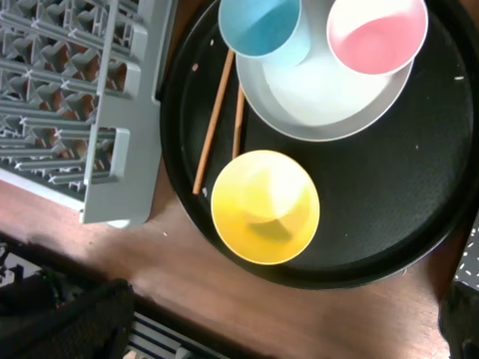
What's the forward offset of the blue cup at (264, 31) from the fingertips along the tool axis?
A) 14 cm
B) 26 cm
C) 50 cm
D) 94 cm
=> B
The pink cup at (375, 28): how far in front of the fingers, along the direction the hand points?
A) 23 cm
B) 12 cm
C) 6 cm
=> A
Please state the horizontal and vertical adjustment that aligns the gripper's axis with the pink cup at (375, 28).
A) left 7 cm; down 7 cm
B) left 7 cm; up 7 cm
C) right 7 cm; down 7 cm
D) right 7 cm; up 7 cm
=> D
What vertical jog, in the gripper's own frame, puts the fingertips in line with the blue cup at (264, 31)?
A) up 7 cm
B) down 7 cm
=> A
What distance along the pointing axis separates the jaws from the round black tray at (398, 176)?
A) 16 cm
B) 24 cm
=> B
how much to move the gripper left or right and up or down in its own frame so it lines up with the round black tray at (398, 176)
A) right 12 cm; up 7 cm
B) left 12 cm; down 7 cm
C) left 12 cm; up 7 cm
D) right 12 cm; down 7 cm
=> D
